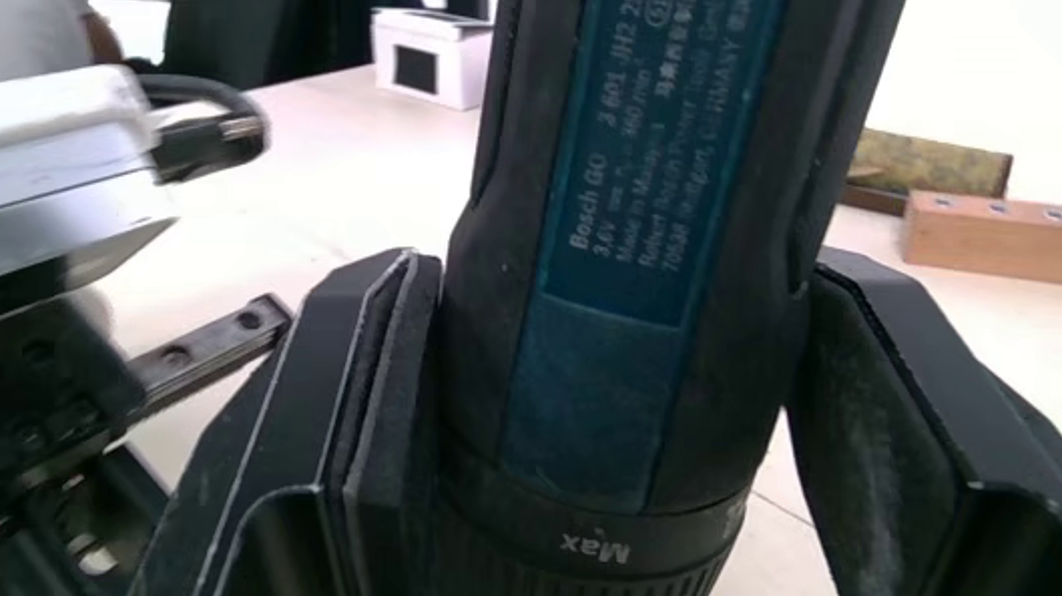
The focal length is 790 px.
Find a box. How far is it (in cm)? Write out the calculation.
Pixel: (430, 53)
Edge pixels: (421, 97), (435, 10)
Size in pixels = sqrt((435 - 421)^2 + (97 - 10)^2) = 88 px
Real size ≈ 8.0 cm
Depth = focal length * real size / size in pixels = 790 * 8.0 / 88 = 71.8 cm
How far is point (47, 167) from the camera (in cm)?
11.3
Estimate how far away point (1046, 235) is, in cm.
41.1
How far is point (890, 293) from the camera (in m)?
0.074
